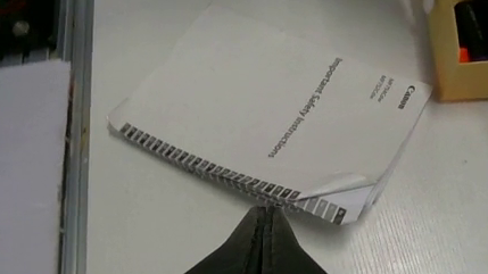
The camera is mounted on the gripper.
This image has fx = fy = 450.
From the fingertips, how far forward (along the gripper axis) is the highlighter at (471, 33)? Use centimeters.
29.0 cm

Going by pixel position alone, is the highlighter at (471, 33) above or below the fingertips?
above

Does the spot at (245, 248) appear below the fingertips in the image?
yes

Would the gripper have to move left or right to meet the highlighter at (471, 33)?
right

